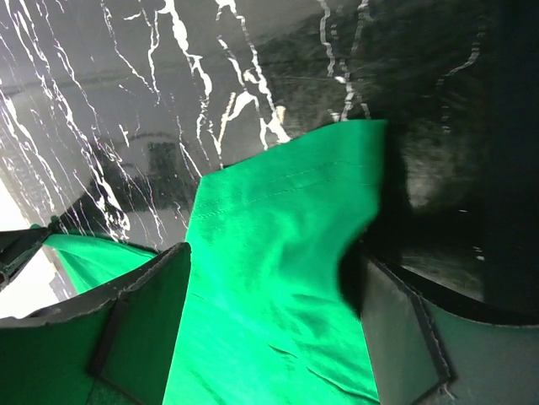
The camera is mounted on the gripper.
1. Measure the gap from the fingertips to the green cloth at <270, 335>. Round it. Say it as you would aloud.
Four inches.
